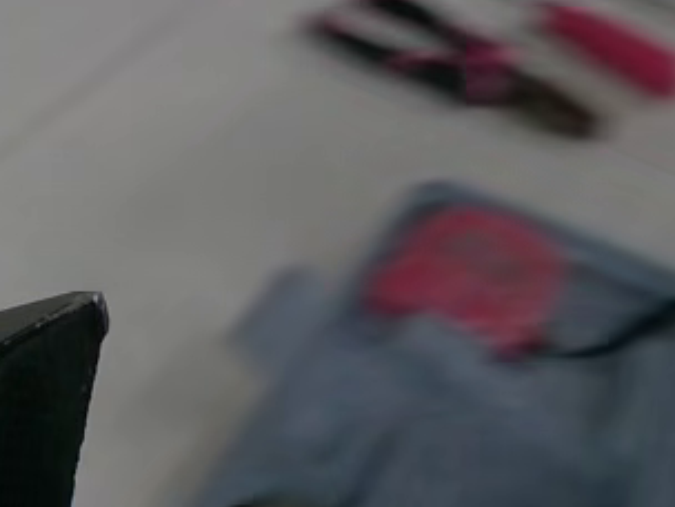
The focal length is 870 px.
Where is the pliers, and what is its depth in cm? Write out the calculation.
Location: (469, 67)
Edge pixels: (337, 6), (597, 122)
Size in the image = √((597 − 337)² + (122 − 6)²) = 285 px
Actual size ≈ 15.3 cm
Distance = focal length × actual size / size in the image = 870 × 15.3 / 285 = 46.7 cm
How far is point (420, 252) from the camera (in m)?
0.331
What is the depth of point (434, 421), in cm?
29.3
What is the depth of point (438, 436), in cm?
28.9
